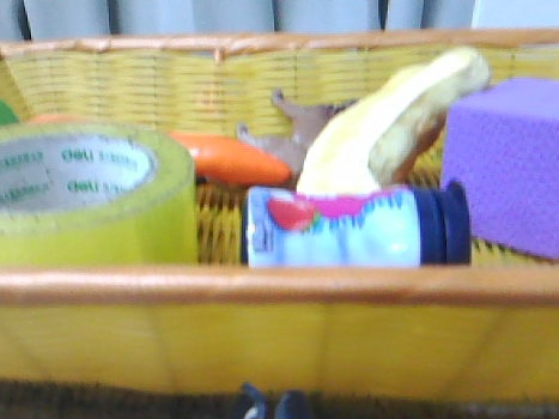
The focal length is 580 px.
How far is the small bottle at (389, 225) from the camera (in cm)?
20.5
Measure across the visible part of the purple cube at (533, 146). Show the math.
True size ≈ 8.6 cm
Edge pixels: (513, 249), (547, 80)
Size in the image = √((547 - 513)² + (249 - 80)²) = 172 px
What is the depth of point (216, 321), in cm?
14.8
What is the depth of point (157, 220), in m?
0.210
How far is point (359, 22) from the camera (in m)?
0.583
